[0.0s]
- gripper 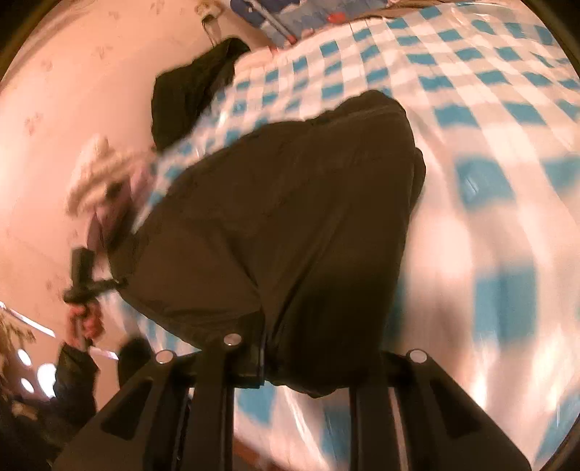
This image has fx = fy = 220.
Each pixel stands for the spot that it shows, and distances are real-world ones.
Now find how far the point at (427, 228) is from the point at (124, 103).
About 128.8 centimetres.
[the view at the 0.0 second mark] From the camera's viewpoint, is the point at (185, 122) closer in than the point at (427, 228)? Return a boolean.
False
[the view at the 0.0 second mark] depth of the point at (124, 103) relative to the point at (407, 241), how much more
About 53.3 centimetres.
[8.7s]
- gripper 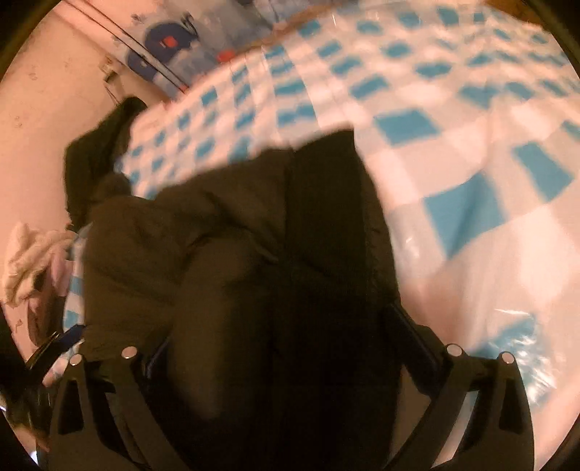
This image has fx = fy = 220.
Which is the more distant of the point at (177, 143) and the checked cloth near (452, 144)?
The point at (177, 143).
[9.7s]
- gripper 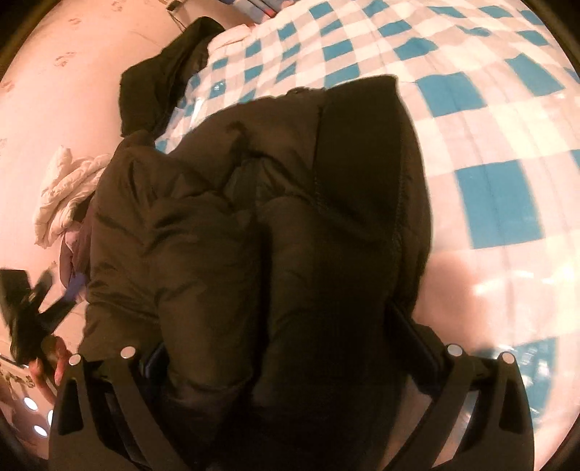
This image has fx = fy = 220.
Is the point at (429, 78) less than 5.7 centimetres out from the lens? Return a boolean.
False
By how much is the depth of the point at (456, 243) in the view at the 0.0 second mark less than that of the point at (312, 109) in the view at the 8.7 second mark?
10.9 centimetres.
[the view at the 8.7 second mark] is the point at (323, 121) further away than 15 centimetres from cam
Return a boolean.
True
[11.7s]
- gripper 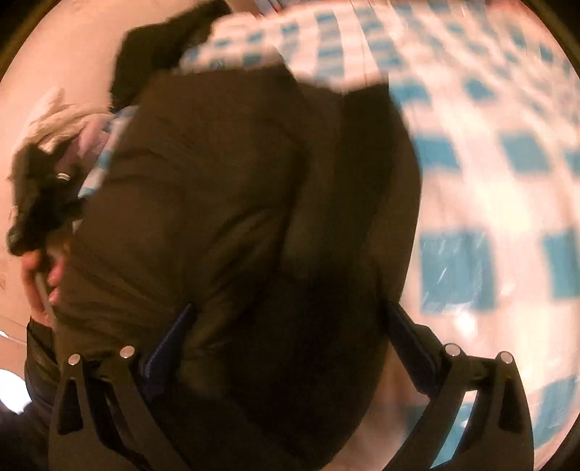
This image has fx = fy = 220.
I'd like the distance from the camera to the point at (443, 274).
About 12.0 centimetres.
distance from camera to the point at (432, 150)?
About 15.5 centimetres.
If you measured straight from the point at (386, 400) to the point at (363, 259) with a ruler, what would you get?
About 9.4 centimetres.
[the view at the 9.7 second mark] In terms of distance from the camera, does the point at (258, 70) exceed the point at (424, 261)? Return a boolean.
True
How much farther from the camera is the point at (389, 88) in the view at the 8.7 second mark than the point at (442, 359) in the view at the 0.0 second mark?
8.4 centimetres.
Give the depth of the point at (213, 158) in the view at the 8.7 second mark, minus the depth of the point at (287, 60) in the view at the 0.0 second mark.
-20.2 centimetres.
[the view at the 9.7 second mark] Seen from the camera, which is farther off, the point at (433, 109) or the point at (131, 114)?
The point at (131, 114).
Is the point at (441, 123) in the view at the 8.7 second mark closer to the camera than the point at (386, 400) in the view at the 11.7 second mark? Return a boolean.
False
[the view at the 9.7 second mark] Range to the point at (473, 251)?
About 9.0 centimetres.
